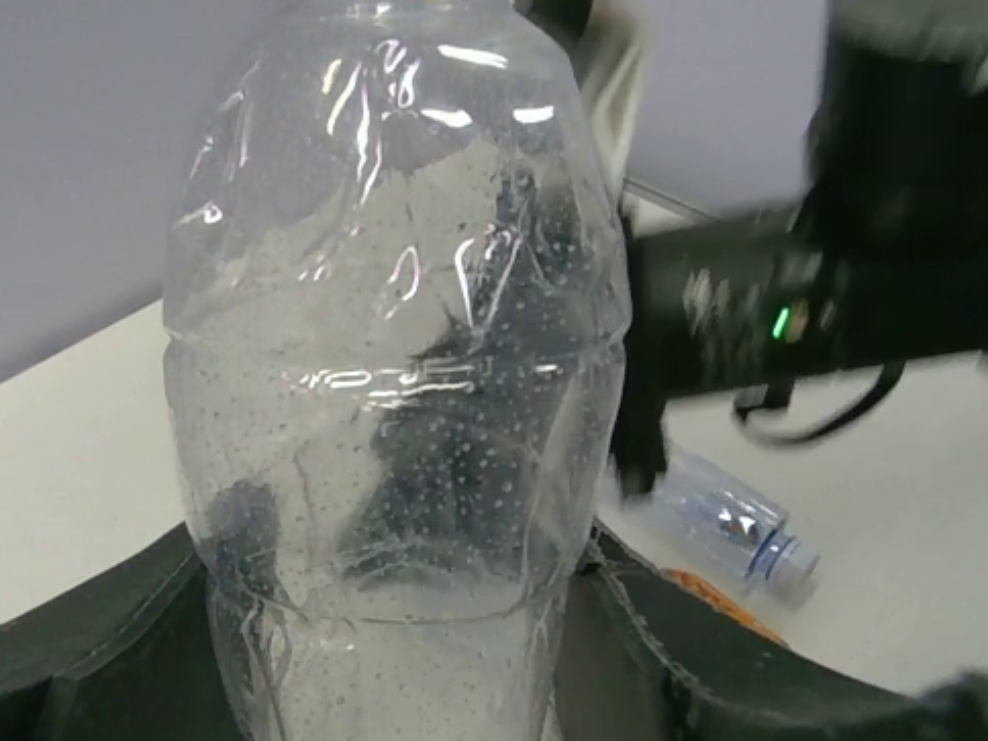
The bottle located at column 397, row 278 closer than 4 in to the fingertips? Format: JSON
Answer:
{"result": true}
